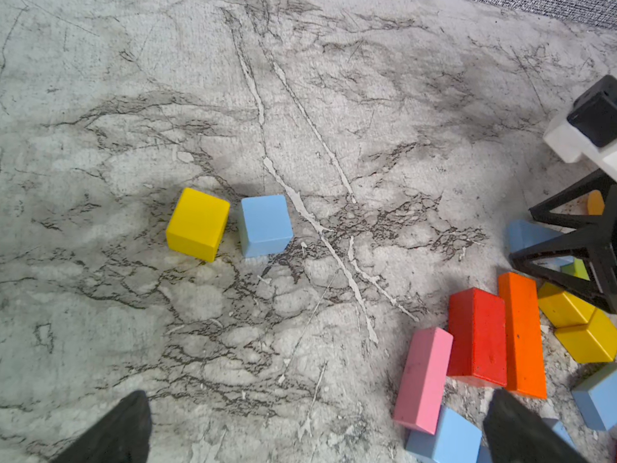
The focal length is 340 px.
If a cloth is pulled across the picture starting from the right edge, which gets covered first: the yellow cube @ x=198, y=221 or the red block @ x=475, y=312?

the red block

To make the red block @ x=475, y=312 bump the matte blue cube @ x=263, y=219 by a sideways shove, should the shove go leftward or rightward, as the camera sees it?

leftward

Suppose the photo is turned upside down. Does the red block @ x=475, y=312 end up nearer the bottom than the yellow cube @ x=198, y=221?

no

If a pan meant to centre the yellow cube @ x=198, y=221 went the wrong way, which edge of the view would the yellow cube @ x=198, y=221 drift toward, right or left?

left

